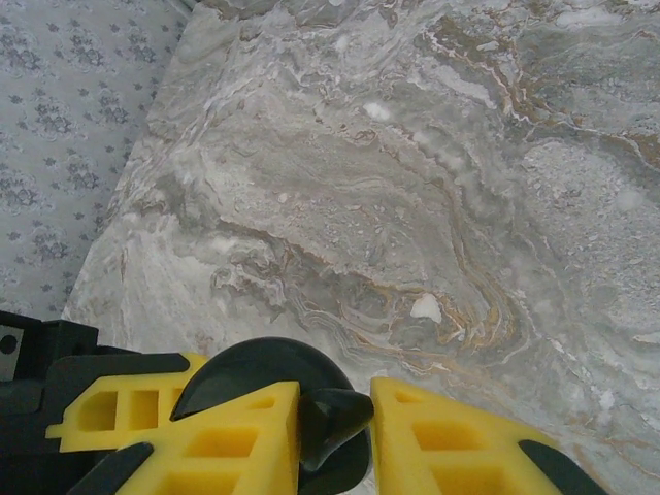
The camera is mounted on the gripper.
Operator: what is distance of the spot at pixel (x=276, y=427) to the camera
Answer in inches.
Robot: 2.7
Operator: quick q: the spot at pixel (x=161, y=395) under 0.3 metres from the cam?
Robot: Yes.
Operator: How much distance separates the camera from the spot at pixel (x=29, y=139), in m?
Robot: 0.557
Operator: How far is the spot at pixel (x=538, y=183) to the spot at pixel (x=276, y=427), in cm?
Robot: 23.6
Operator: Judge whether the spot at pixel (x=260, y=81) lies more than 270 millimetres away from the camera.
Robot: Yes.
